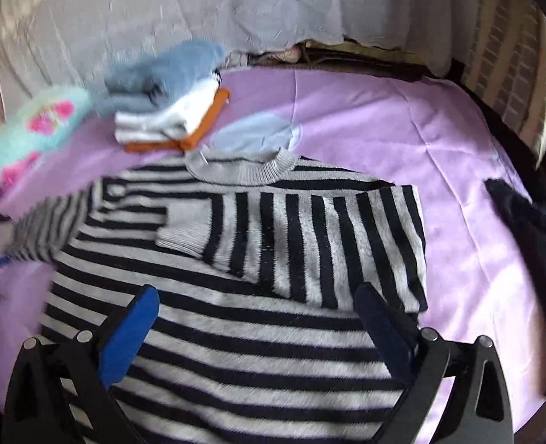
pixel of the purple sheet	[395, 128]
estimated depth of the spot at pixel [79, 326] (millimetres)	164
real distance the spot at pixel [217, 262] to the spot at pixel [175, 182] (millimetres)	140
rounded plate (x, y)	rounded plate not visible
